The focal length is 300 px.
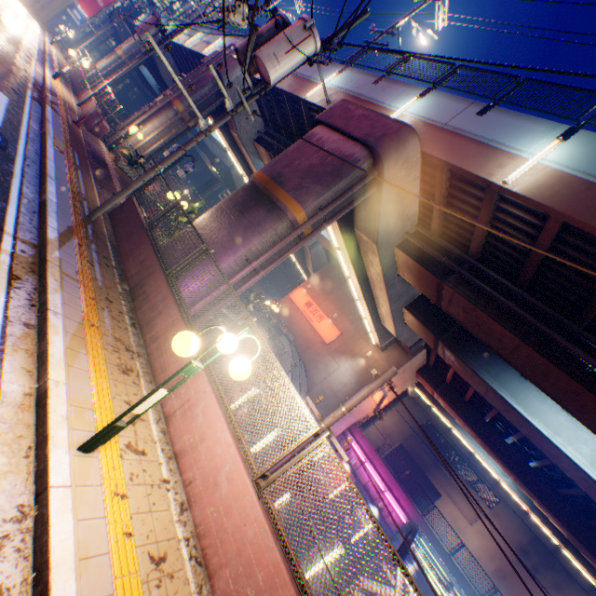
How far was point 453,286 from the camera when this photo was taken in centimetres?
1059

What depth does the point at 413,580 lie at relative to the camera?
3.11 meters

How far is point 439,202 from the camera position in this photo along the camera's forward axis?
10336 millimetres

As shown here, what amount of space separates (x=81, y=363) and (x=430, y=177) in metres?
11.3

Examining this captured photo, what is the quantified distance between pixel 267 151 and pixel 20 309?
18.0m

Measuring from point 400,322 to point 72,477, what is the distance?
668 inches

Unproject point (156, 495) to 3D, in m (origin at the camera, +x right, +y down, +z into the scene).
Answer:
(-1.90, 2.67, 4.02)

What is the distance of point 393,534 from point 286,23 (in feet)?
86.0

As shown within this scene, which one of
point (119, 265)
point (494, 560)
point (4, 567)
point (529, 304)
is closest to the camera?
point (4, 567)

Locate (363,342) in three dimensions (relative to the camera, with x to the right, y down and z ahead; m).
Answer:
(5.40, 3.64, 24.50)

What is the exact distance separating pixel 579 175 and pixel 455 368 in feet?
36.0

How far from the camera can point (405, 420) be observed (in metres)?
42.8

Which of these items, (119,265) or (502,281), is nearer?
(119,265)

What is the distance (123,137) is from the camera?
16.8m

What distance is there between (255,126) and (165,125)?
18.7 feet

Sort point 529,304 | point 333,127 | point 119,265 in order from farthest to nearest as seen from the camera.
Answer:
point 333,127 > point 529,304 > point 119,265

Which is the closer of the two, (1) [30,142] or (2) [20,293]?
(2) [20,293]

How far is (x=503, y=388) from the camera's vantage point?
13148mm

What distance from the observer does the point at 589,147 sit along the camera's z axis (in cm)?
751

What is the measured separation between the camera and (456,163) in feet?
28.9

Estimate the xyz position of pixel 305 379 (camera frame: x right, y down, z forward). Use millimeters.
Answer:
(642, 6614, 24188)

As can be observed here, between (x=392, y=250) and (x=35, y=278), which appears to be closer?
(x=35, y=278)

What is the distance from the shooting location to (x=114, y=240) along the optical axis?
8758 mm
